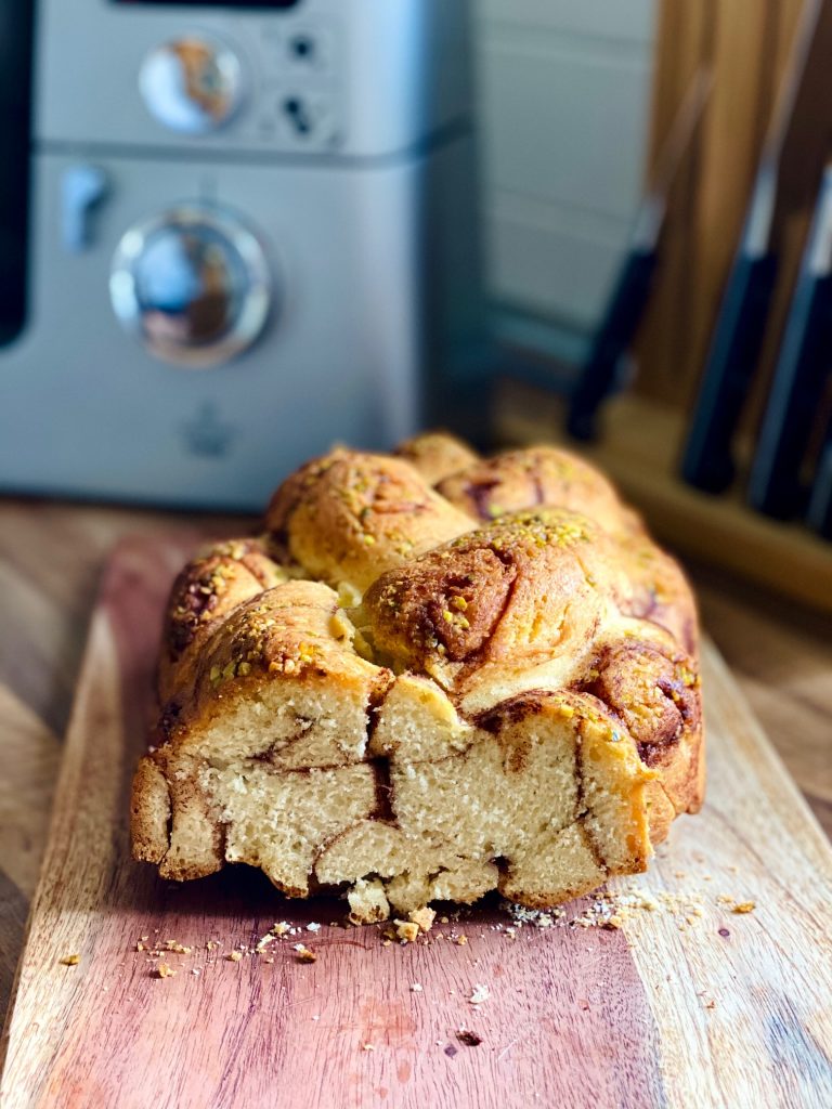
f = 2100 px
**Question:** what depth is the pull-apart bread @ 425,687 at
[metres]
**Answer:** 0.597 m.

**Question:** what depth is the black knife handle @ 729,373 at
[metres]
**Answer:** 0.805 m.

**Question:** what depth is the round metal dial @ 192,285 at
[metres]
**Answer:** 0.816 m.

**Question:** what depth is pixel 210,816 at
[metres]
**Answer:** 0.611 m.

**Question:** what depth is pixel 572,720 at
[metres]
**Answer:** 0.595 m.

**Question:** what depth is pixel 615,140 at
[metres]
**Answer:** 0.967 m.

